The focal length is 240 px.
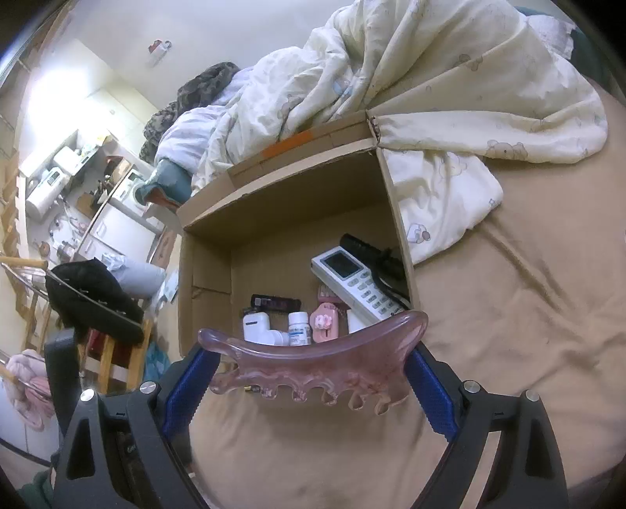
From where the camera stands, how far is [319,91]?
1.098 feet

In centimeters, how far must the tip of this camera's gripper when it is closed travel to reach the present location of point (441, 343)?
16.0

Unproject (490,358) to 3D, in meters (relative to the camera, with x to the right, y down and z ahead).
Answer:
(0.175, 0.085, 0.176)

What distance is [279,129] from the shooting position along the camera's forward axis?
0.371m

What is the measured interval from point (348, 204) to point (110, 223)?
276.2 centimetres

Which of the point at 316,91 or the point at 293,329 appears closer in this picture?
the point at 293,329

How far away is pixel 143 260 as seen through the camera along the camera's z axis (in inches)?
87.11

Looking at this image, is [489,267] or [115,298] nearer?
[489,267]

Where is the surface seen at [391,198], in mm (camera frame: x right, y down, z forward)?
(66, -60, 186)

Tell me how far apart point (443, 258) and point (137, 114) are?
3961 millimetres

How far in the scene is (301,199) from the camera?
0.923ft

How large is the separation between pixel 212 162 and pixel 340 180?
333 mm

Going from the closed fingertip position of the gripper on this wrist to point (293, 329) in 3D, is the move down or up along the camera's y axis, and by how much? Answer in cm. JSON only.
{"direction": "down", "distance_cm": 3.3}

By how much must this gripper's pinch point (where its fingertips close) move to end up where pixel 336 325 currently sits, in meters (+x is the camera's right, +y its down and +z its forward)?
(0.029, 0.027, 0.147)

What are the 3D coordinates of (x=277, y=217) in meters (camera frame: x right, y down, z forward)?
(-0.045, -0.073, 0.319)

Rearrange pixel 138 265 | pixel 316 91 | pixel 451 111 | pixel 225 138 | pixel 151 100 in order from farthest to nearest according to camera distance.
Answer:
pixel 138 265
pixel 151 100
pixel 225 138
pixel 316 91
pixel 451 111

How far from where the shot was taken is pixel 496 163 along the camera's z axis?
0.238 meters

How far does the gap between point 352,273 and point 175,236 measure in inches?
93.86

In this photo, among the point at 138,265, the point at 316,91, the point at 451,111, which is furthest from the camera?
the point at 138,265

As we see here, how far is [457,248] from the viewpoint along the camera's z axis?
0.248 m

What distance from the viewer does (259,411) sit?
0.907ft

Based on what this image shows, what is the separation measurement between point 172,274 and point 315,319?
178.8 centimetres

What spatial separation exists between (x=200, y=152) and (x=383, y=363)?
0.674m

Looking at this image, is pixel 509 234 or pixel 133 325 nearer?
pixel 509 234

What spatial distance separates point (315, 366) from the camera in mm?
97

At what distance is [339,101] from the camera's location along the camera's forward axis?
345 millimetres

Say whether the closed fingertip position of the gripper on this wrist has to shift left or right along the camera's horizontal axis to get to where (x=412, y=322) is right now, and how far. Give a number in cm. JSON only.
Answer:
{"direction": "right", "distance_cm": 4.2}
